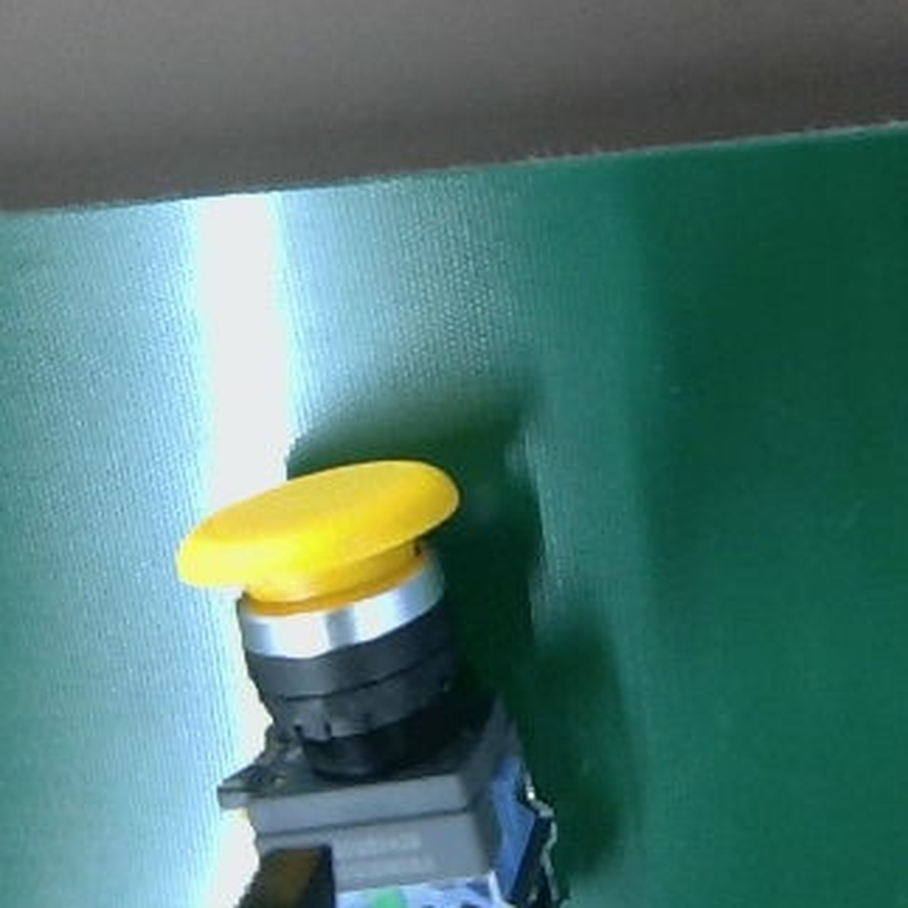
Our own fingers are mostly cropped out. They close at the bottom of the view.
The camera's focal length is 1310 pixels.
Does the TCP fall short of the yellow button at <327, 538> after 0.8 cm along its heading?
yes

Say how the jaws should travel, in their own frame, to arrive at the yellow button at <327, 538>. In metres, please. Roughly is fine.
left: 0.05 m, up: 0.04 m and forward: 0.02 m

